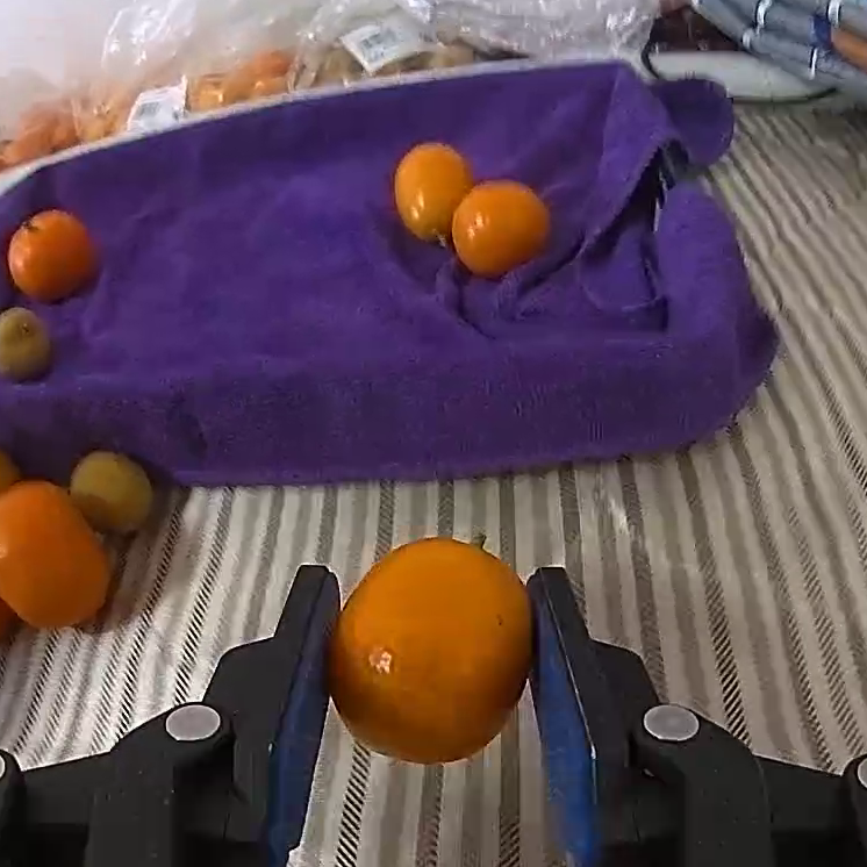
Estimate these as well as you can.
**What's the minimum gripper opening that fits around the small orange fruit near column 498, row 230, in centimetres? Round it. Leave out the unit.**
3

